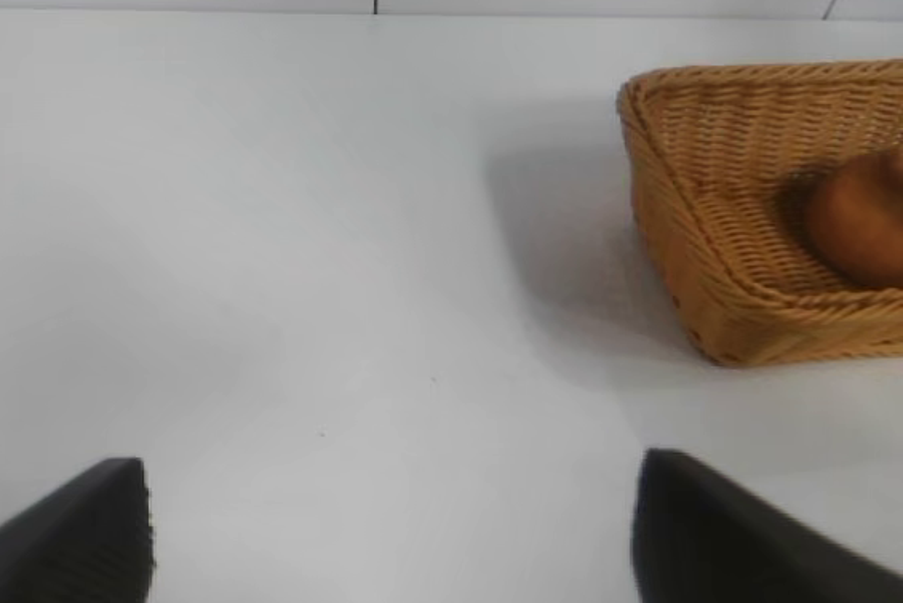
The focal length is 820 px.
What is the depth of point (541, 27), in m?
0.676
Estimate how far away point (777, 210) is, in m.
0.532
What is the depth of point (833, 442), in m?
0.437
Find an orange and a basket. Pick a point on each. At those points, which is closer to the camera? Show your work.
Orange: at (860, 216), depth: about 47.6 cm
Basket: at (710, 280), depth: about 40.3 cm
Compare the depths: 40.3 < 47.6
Closer: basket
